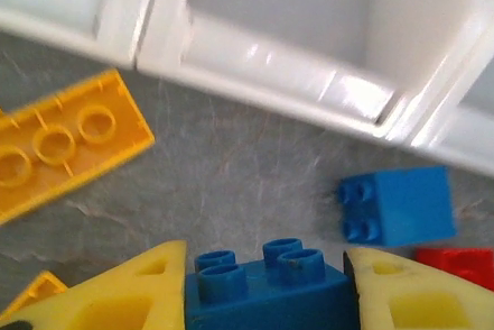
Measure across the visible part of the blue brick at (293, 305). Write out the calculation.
True span ≈ 2.6 cm
Endpoints: (186, 305), (356, 305)
Span in pixels = 356 − 186 = 170 px
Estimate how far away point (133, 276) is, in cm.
7.7
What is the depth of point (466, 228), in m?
0.238
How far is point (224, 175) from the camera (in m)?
0.199
